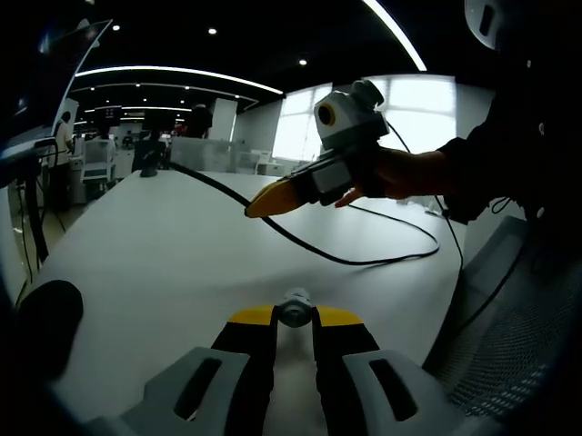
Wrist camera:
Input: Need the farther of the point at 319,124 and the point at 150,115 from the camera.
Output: The point at 150,115.
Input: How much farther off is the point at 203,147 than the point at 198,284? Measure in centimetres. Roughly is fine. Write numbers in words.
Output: Eighty-seven centimetres.
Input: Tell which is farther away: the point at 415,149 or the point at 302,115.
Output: The point at 302,115.
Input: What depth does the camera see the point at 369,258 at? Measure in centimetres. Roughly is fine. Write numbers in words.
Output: Thirty-one centimetres.
